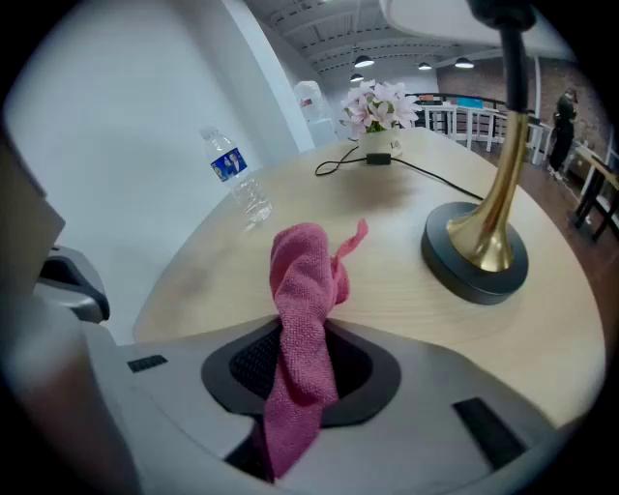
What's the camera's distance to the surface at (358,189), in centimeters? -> Roughly 27.3 centimeters.
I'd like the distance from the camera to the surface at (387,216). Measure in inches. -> Roughly 7.7 inches.
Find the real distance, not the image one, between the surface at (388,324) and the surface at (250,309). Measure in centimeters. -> Roughly 15.9 centimeters.
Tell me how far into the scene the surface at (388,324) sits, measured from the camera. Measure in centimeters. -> Roughly 11.0 centimeters.
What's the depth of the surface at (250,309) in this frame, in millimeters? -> Roughly 174 millimeters.
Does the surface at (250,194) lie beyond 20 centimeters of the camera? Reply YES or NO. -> YES.
